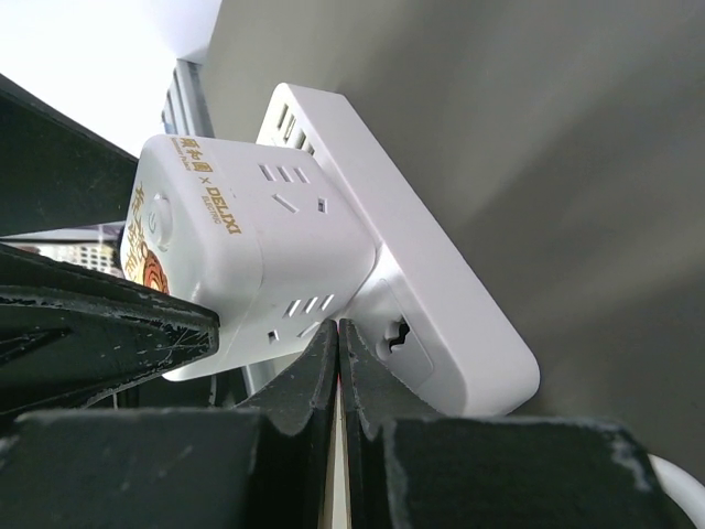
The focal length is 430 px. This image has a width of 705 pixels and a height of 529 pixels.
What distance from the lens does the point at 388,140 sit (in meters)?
0.177

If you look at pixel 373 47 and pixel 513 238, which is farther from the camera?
pixel 373 47

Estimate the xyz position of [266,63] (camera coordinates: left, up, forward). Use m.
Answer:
(0.055, 0.129, 0.271)

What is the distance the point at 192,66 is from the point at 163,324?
43.2cm

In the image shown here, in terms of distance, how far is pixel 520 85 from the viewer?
0.128 meters

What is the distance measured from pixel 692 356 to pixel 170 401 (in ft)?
0.973

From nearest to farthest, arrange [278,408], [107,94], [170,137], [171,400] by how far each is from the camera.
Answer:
[278,408]
[170,137]
[171,400]
[107,94]

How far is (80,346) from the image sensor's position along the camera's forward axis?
0.091 metres

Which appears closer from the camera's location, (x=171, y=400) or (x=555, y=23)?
(x=555, y=23)

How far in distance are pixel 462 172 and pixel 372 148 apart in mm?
43

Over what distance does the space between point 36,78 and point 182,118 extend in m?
0.146

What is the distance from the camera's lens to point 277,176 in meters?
0.133

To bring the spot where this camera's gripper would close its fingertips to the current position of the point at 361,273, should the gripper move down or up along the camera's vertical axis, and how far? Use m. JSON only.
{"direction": "up", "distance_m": 0.018}

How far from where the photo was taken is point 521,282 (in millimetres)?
129

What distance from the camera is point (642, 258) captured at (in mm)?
103

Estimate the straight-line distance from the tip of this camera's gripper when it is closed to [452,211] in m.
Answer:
0.056

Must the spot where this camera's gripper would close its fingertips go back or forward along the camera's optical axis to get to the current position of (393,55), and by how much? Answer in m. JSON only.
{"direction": "forward", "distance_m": 0.024}

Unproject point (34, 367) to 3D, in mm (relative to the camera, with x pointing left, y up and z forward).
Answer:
(66, -21, 89)

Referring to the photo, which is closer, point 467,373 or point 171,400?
point 467,373

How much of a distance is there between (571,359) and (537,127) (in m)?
0.066

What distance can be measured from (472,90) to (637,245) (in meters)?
0.072

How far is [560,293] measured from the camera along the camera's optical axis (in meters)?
0.120

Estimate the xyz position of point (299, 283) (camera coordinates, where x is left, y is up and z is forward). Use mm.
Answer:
(15, -4, 120)

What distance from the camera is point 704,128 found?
0.092m

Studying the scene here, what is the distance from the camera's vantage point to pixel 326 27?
0.699ft

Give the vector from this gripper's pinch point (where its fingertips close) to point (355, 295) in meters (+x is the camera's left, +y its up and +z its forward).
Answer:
(-0.005, 0.011, -0.006)

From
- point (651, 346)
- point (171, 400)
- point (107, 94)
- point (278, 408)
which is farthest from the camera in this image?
point (107, 94)
